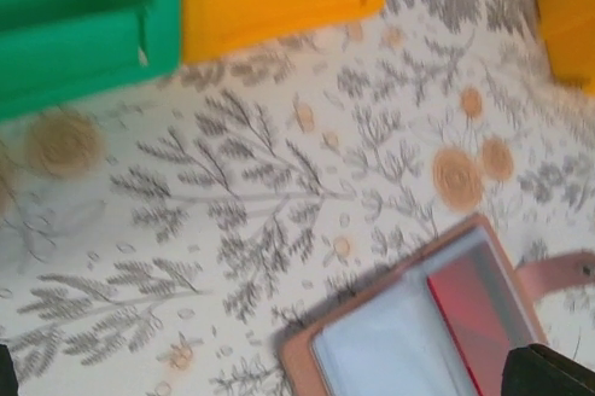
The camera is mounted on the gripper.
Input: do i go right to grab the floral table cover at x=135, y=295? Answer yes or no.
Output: no
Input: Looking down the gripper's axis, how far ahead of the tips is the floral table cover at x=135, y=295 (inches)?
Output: 3.9 inches
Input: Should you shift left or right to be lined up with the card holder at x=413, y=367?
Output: right
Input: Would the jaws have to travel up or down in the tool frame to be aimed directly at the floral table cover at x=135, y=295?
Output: down
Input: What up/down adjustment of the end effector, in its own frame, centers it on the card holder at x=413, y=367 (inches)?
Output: 4.4 inches down
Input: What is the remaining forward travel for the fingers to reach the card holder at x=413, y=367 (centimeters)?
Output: 11.7 centimeters
